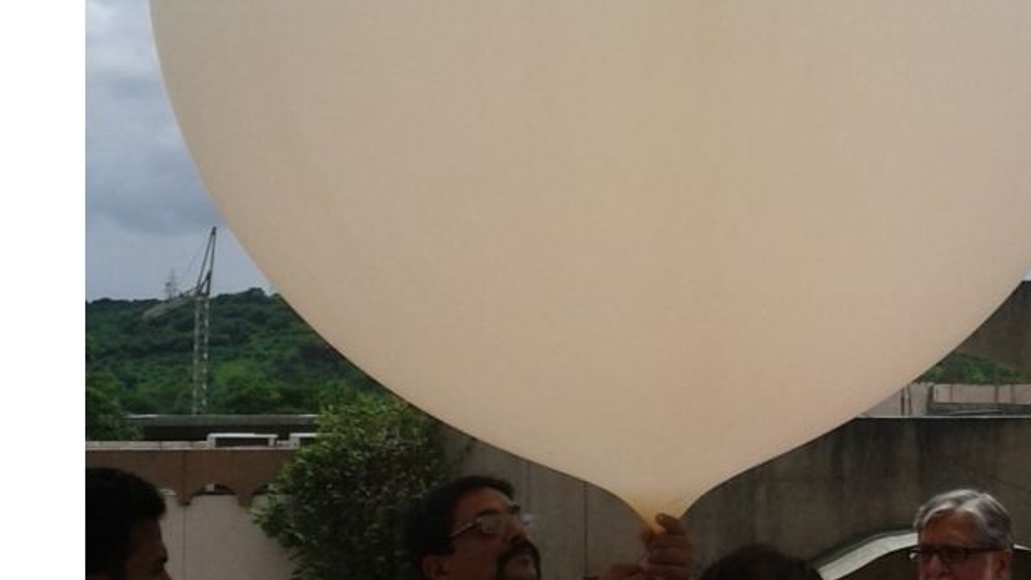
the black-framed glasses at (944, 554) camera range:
11 ft
